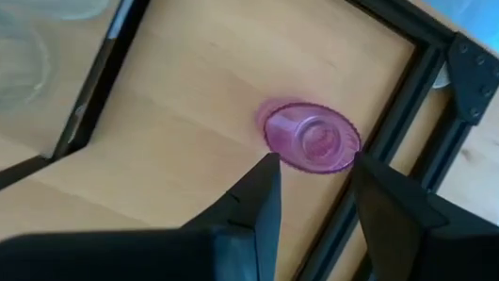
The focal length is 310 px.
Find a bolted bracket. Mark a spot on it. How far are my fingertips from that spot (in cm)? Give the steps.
Where the fingertips would meet: at (315, 169), depth ≈ 10.9 cm
Bolted bracket: at (477, 70), depth ≈ 26.0 cm
Ahead = object depth - fingertip depth = 26.0 - 10.9 = 15.1 cm
Right of the fingertips ≈ 15.4 cm
Down from the fingertips ≈ -5.9 cm
Total distance = √(ahead² + right² + down²) = √(15.1² + 15.4² + (-5.9)²) = 22.4 cm
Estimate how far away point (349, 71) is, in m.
0.264
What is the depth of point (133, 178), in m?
0.245
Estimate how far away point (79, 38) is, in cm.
19.0
